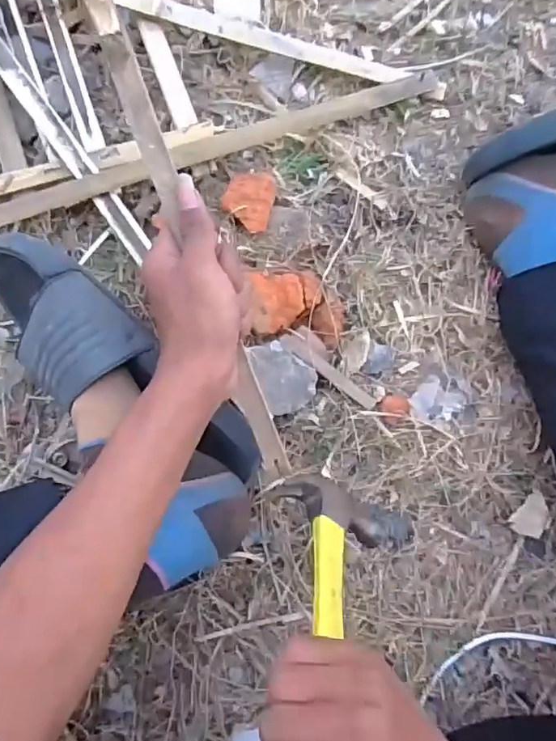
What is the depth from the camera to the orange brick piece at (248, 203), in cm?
48.2
